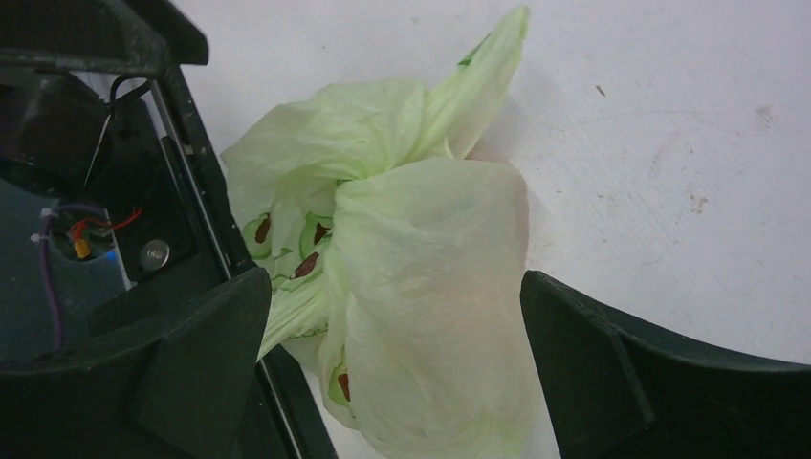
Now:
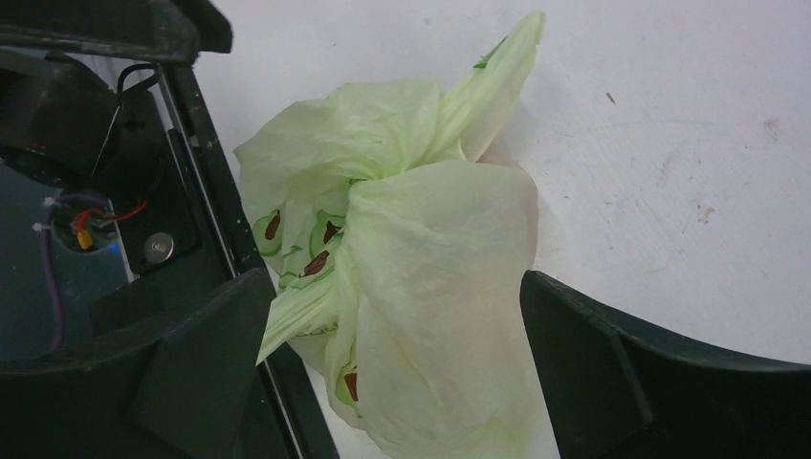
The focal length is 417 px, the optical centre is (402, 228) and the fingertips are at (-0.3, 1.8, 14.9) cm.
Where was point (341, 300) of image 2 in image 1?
[331, 301]
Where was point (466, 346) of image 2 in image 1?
[453, 344]
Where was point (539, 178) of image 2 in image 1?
[530, 173]
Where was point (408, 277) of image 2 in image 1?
[394, 276]
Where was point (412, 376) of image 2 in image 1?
[401, 374]
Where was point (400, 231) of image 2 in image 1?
[385, 230]
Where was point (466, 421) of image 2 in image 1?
[456, 418]
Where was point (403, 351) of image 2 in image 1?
[391, 350]
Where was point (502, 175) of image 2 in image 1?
[488, 171]
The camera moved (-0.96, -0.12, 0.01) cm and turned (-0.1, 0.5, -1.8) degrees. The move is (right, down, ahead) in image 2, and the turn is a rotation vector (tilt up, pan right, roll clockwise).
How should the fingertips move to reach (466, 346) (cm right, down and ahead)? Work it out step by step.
Match in image 1: (453, 344)
Lens distortion: small
Without the rotation = (453, 344) rotated by (0.1, -0.5, 1.8) degrees = (446, 345)
Disparity in x = 446 − 466 = -20 px
Pixels from centre = 446 − 402 = 44 px
Depth = (focal length × move right − pixels from centre × move ahead) ÷ disparity = (417 × (-0.96) − 44 × 0.01) ÷ (-20) = (-400.32 − 0.44) ÷ (-20) = -400.76 ÷ (-20) = 20.0 cm
Right of the camera = (x − centre x) × depth ÷ focal length = (466 − 402) × 20.0 ÷ 417 = 3.1 cm
Down from the camera = (y − centre y) × depth ÷ focal length = (346 − 228) × 20.0 ÷ 417 = 5.7 cm
Offset = (right, down, depth) − fingertips = (3.1, 5.7, 20.0) − (-0.3, 1.8, 14.9) = (3.4, 3.9, 5.1) cm
Between the fingers? no
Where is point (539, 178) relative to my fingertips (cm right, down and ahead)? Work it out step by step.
Match in image 1: (530, 173)
Lens distortion: small, but the shift is too small to rely on once the turn is undone
Depth ≈ 36.1 cm
Right of the camera ≈ 12.0 cm
Down from the camera ≈ -4.4 cm
Offset = (right, down, depth) − fingertips = (12.0, -4.4, 36.1) − (-0.3, 1.8, 14.9) = (12.3, -6.2, 21.2) cm
Between the fingers? no
